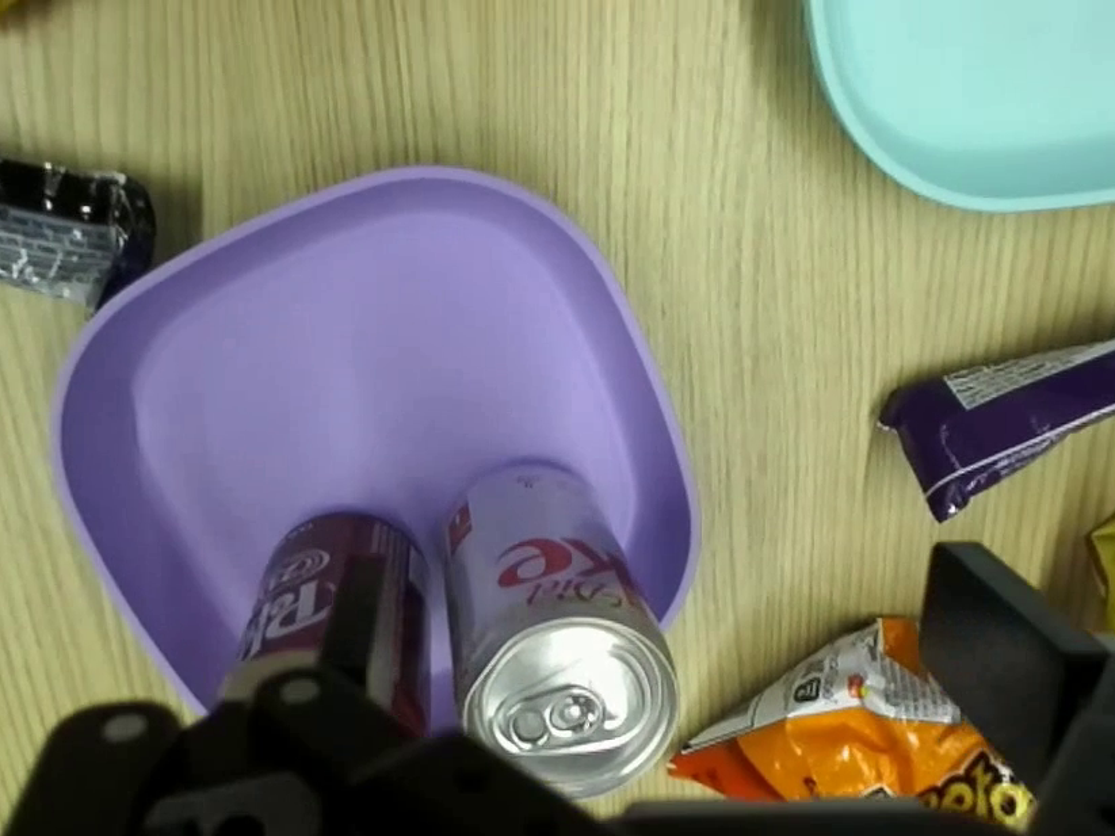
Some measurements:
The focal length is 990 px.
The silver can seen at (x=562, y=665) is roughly 52 millimetres across.
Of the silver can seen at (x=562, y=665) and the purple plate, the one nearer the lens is the silver can.
